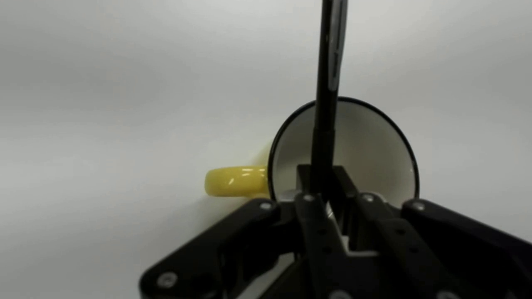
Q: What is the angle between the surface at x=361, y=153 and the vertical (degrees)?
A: 19 deg
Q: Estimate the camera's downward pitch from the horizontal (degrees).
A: 73 deg
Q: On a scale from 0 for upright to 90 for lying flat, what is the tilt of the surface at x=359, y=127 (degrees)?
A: 19 deg
